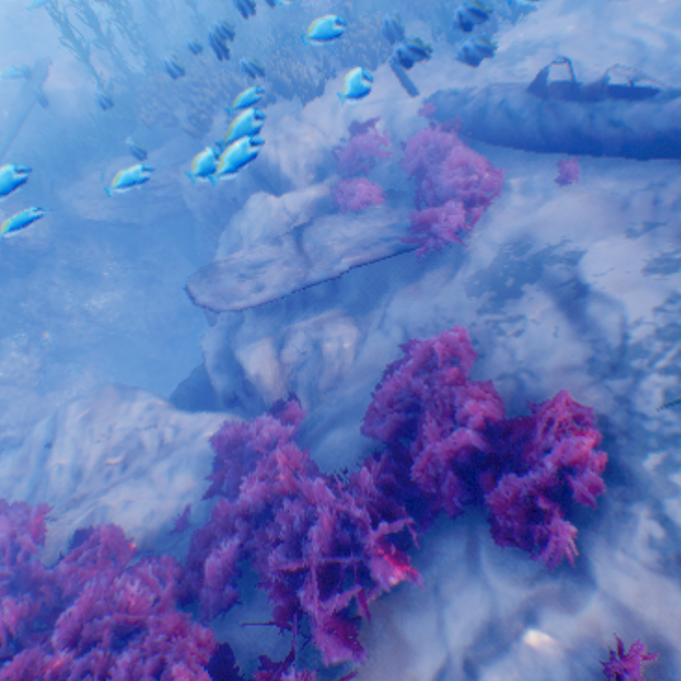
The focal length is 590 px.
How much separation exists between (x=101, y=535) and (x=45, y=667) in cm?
233

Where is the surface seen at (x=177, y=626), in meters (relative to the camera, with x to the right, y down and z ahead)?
(-1.47, 2.50, 5.62)

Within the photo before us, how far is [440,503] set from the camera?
5.68 m

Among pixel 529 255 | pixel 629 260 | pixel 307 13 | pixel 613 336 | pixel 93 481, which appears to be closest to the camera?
pixel 613 336

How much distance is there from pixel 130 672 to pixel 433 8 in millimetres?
14120

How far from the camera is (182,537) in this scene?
7936 millimetres

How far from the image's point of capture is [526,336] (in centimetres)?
661

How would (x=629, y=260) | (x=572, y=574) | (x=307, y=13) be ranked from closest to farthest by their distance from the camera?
1. (x=572, y=574)
2. (x=629, y=260)
3. (x=307, y=13)

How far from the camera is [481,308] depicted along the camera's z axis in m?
7.57

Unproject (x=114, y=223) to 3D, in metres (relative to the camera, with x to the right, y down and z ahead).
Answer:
(-6.48, -3.39, 16.30)

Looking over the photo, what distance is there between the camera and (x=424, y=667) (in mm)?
4698

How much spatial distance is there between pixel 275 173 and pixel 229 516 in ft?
25.7

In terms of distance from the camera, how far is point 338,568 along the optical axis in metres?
5.66

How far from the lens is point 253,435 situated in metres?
7.99

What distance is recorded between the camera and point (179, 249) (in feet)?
57.5

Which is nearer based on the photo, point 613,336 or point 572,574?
point 572,574

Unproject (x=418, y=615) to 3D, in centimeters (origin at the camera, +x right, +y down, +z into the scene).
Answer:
(59, 209, 502)

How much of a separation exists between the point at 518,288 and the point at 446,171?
9.89 ft

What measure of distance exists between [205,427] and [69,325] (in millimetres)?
9095

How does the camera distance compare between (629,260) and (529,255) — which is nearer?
(629,260)

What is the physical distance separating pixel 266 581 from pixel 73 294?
43.2 ft

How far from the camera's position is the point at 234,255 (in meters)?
9.89

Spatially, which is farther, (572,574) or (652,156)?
(652,156)
